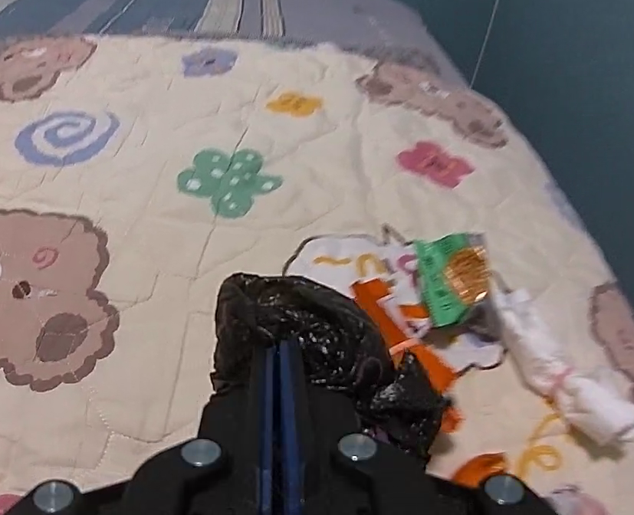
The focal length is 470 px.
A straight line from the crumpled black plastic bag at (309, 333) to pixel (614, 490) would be 28.4 cm long.
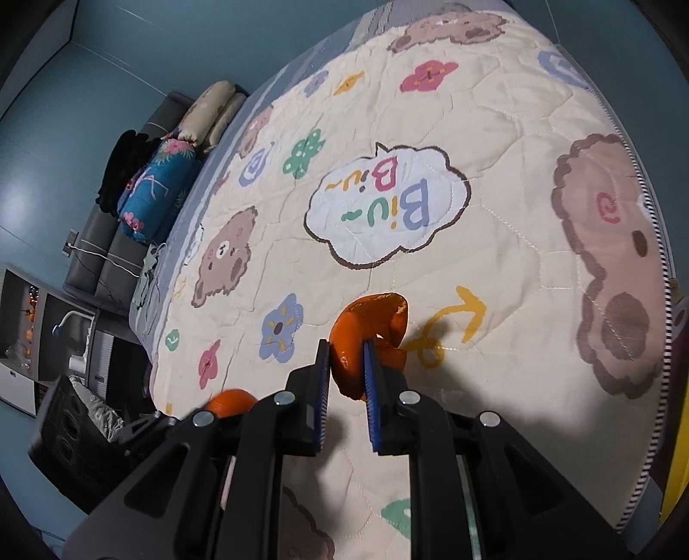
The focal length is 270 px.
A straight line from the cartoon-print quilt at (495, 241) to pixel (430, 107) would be 18.4 cm long.
